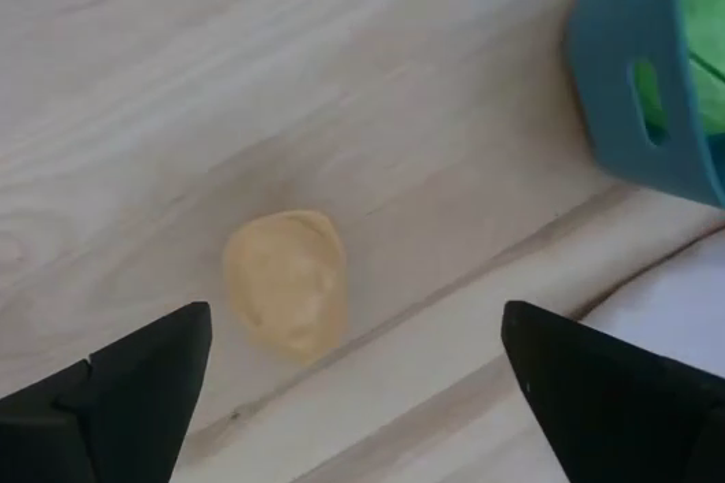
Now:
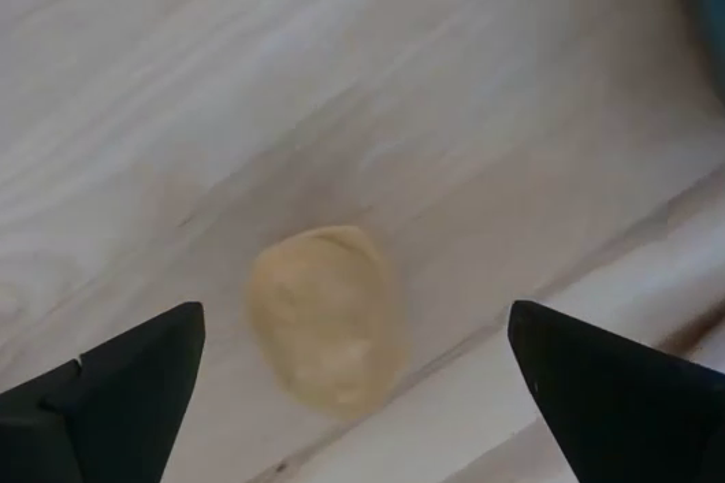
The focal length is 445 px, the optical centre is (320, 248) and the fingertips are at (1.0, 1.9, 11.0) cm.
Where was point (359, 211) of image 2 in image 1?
[320, 203]
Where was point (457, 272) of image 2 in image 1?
[396, 259]
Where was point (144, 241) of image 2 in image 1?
[140, 210]
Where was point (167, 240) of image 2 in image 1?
[159, 211]
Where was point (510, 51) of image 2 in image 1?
[440, 96]
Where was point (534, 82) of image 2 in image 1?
[456, 122]
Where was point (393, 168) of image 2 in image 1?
[349, 173]
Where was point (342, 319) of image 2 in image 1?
[305, 284]
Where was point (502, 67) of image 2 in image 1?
[434, 108]
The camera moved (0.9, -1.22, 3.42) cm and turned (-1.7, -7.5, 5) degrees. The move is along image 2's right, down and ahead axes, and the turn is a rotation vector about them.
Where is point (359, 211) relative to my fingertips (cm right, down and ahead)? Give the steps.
Same point in image 1: (320, 203)
Lens distortion: small
Corrected for the turn = (320, 203) rotated by (1.7, 7.5, -5) degrees = (374, 187)
Disparity in y = 187 - 211 = -24 px
Pixels from centre = 187 - 248 = -61 px
Depth = (focal length * move down - pixels from centre * move ahead) / disparity = (445 * (-1.22) - (-61) * 3.42) / (-24) = (-542.9 - (-208.62)) / (-24) = -334.28 / (-24) = 13.9 cm
Right of the camera = (x - centre x) * depth / focal length = (359 - 320) * 13.9 / 445 = 1.2 cm
Down from the camera = (y - centre y) * depth / focal length = (211 - 248) * 13.9 / 445 = -1.2 cm
From the fingertips = (right, down, depth) - fingertips = (1.2, -1.2, 13.9) - (1.0, 1.9, 11.0) = (0.2, -3.1, 2.9) cm
Would closing now pinch that exact spot? no
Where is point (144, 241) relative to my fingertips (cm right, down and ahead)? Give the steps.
Same point in image 1: (140, 210)
Lens distortion: small
Corrected for the turn = (140, 210) rotated by (1.7, 7.5, -5) degrees = (201, 211)
Disparity in x = 201 - 144 = 57 px
Pixels from centre = 201 - 320 = -119 px
Depth = (focal length * move right - pixels from centre * move ahead) / disparity = (445 * 0.9 - (-119) * 3.42) / 57 = (400.5 - (-406.98)) / 57 = 807.48 / 57 = 14.2 cm
Right of the camera = (x - centre x) * depth / focal length = (144 - 320) * 14.2 / 445 = -5.6 cm
Down from the camera = (y - centre y) * depth / focal length = (241 - 248) * 14.2 / 445 = -0.2 cm
From the fingertips = (right, down, depth) - fingertips = (-5.6, -0.2, 14.2) - (1.0, 1.9, 11.0) = (-6.6, -2.1, 3.2) cm
Would closing now pinch that exact spot? no
